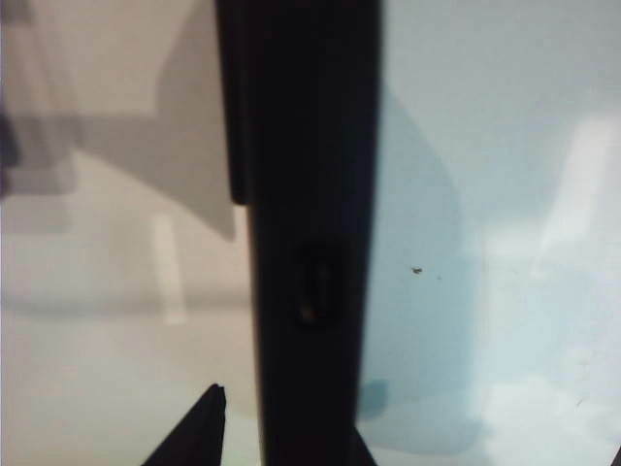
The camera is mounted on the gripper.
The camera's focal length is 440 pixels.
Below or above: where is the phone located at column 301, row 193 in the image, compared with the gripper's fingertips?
above
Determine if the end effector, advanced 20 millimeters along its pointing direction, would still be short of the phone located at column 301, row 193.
yep
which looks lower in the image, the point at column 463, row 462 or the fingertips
the point at column 463, row 462
